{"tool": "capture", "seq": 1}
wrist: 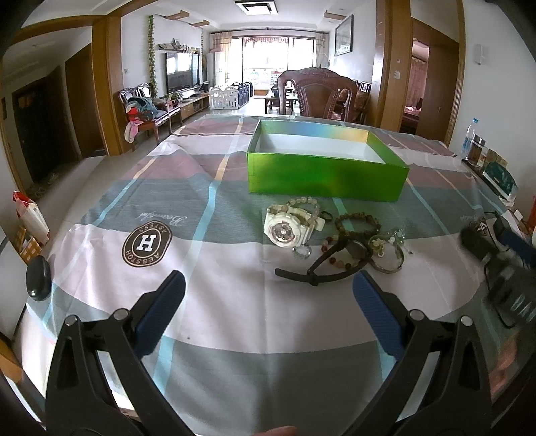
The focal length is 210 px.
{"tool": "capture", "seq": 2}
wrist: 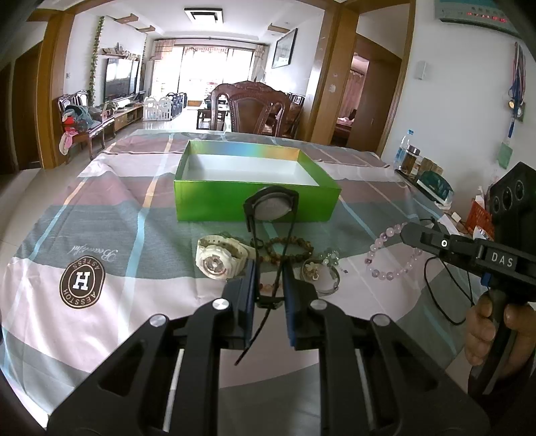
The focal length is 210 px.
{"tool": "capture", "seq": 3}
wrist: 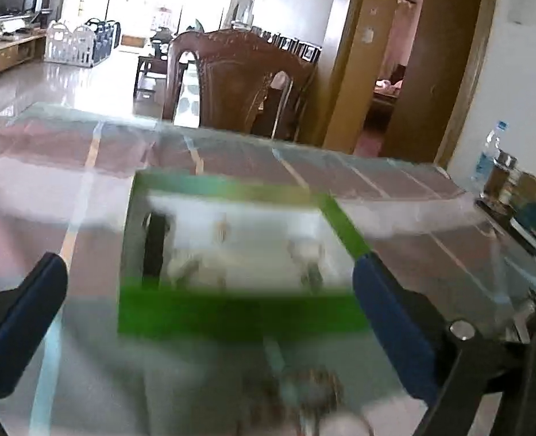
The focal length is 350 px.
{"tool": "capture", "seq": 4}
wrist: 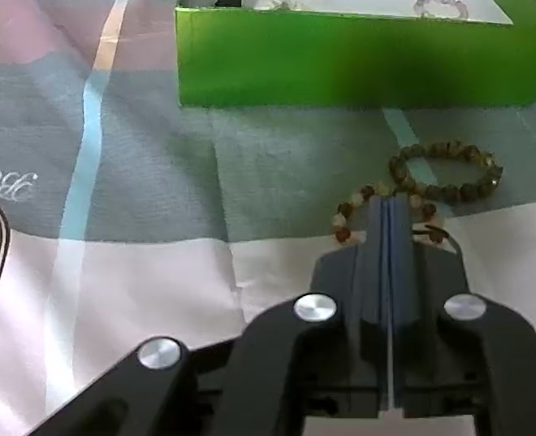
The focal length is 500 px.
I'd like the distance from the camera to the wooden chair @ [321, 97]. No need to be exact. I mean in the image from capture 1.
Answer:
Around 99cm.
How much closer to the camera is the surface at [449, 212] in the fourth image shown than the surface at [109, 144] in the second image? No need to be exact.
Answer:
219cm.
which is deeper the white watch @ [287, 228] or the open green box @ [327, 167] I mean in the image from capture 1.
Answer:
The open green box.
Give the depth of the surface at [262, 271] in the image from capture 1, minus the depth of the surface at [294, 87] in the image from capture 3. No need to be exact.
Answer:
-88cm.
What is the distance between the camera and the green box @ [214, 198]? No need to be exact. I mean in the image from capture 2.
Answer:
Around 29cm.
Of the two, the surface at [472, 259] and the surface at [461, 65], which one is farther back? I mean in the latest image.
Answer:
The surface at [461, 65].
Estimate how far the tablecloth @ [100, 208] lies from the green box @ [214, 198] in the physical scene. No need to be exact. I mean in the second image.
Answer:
Around 22cm.
